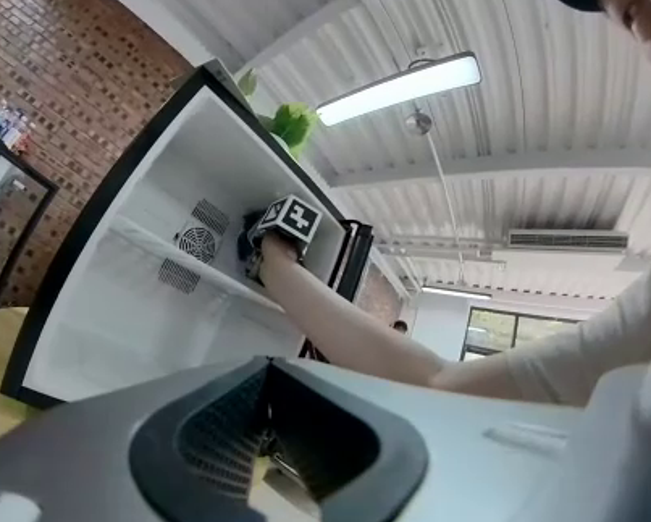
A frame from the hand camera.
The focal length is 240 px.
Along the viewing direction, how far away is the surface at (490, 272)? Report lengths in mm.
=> around 3822 millimeters
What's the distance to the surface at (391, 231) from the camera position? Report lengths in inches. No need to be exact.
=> around 159 inches
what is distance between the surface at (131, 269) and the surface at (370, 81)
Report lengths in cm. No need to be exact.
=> around 222 centimeters
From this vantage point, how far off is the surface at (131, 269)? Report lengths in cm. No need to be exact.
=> around 36 centimeters
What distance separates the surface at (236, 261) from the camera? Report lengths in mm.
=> around 543 millimeters
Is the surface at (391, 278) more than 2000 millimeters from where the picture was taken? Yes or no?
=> yes
